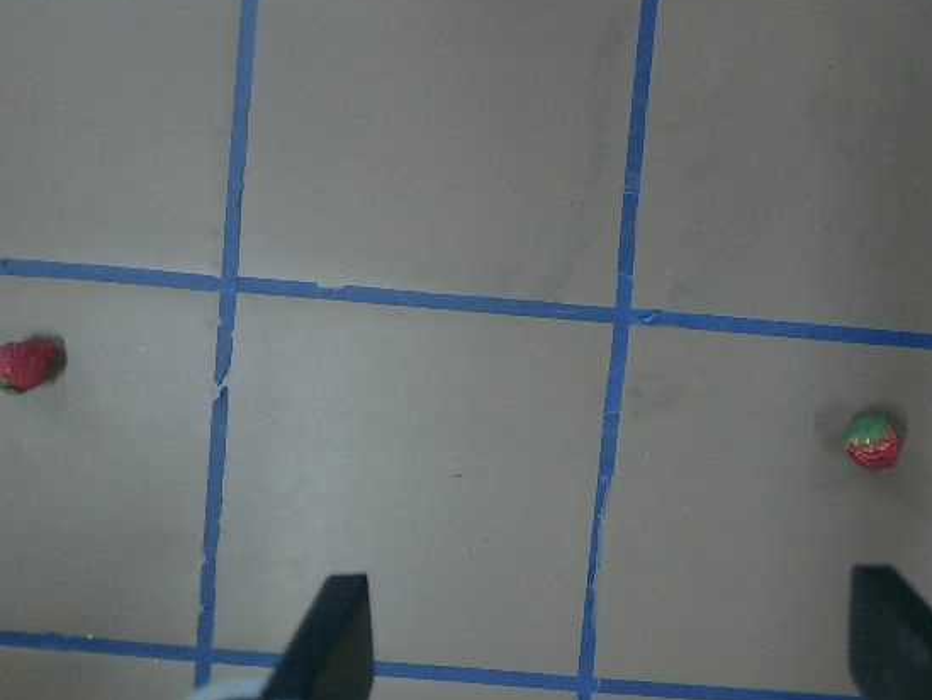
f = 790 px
**Question:** how far is the hand from the strawberry @ 28,362 at the finger tips
Use cm.
**Answer:** 43.8

